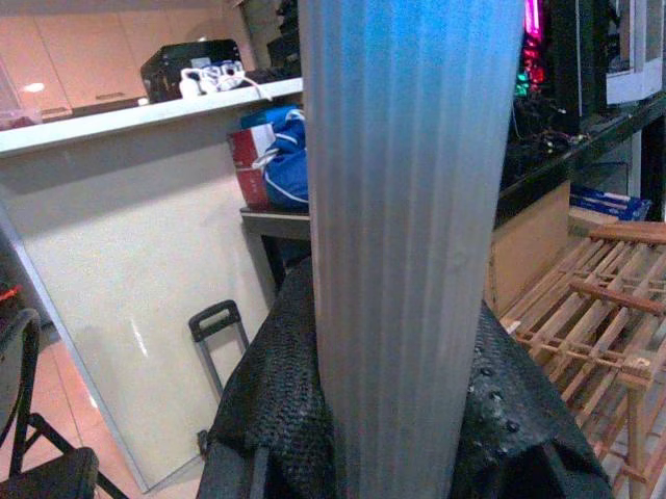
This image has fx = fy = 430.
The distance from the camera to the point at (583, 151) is 103.1 cm.
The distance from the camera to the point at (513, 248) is 91.8 cm.
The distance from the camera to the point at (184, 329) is 120.8 cm.
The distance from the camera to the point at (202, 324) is 120.8 cm.
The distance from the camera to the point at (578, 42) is 97.2 cm.
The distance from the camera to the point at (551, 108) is 103.7 cm.
